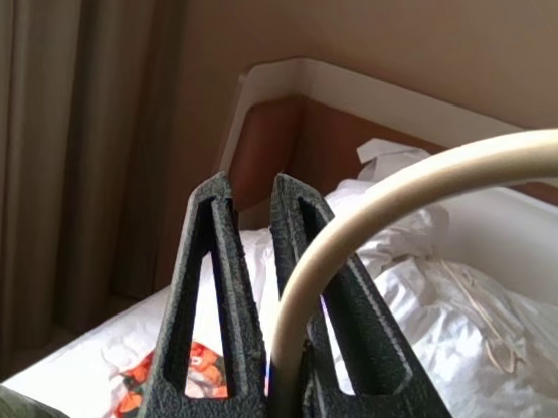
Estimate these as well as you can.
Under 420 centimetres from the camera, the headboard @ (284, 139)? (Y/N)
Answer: Y
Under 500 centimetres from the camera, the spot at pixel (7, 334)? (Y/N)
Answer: Y
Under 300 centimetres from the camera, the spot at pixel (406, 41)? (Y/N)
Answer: Y
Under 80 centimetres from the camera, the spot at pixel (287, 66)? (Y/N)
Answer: N
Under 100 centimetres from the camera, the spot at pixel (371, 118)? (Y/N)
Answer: N
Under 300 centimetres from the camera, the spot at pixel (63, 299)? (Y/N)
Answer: Y
